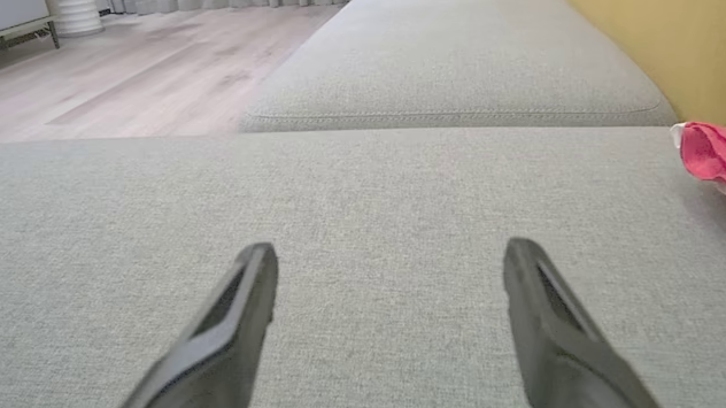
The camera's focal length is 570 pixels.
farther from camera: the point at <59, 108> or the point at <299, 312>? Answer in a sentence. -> Between the point at <299, 312> and the point at <59, 108>, the one that lies farther from the camera is the point at <59, 108>.
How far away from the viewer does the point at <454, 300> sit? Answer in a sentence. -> The distance between the camera and the point at <454, 300> comes out to 11 in.
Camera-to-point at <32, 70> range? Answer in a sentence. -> The point at <32, 70> lies at roughly 100 in from the camera.
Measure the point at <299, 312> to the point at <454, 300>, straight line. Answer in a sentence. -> The Euclidean distance from the point at <299, 312> to the point at <454, 300> measures 3 in.
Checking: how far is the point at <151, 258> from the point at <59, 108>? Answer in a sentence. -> From the point at <151, 258> to the point at <59, 108> it is 77 in.
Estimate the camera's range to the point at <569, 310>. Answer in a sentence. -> From the look of it, the point at <569, 310> is 3 in from the camera.
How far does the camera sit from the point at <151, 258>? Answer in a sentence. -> The camera is separated from the point at <151, 258> by 13 in.
